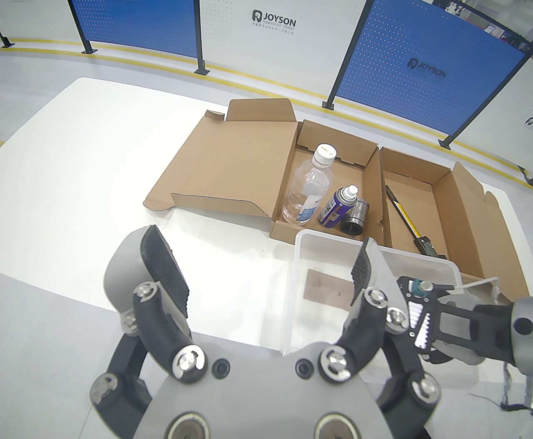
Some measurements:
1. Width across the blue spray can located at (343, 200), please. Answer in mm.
~39 mm
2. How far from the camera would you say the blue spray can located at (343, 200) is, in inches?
~14.4 in
